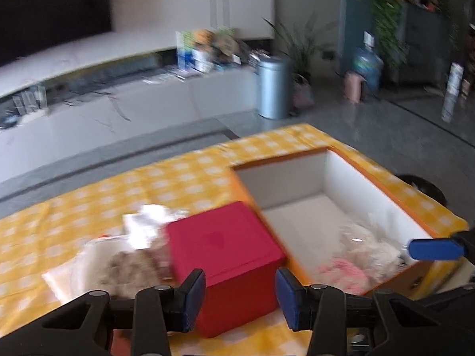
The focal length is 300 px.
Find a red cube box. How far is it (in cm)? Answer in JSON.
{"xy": [226, 241], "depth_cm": 34.5}
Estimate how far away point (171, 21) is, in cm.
166.1
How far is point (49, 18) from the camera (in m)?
1.207
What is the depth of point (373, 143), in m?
1.696
